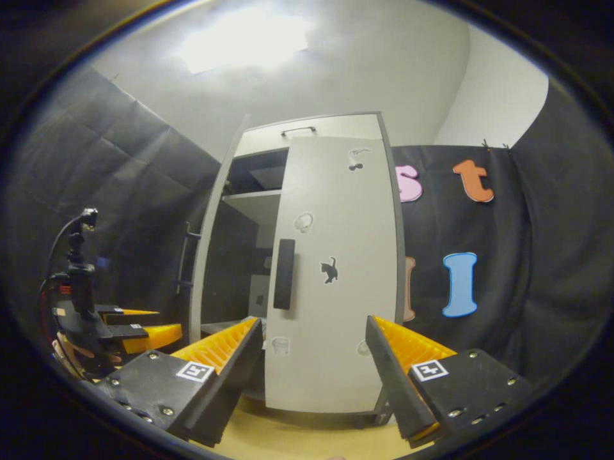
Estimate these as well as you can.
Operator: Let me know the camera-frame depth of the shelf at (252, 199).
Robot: Along the camera's viewing axis, the shelf at (252, 199) is 58.5 cm out.
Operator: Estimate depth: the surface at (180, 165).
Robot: From the lens, the surface at (180, 165) is about 91.7 cm away.
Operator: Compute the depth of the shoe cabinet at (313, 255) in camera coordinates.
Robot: The camera is separated from the shoe cabinet at (313, 255) by 40.9 cm.
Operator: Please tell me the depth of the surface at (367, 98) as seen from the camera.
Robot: In camera coordinates, the surface at (367, 98) has a depth of 163.3 cm.
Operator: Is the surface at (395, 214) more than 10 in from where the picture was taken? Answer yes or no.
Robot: yes
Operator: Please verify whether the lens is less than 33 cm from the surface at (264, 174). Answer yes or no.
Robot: no
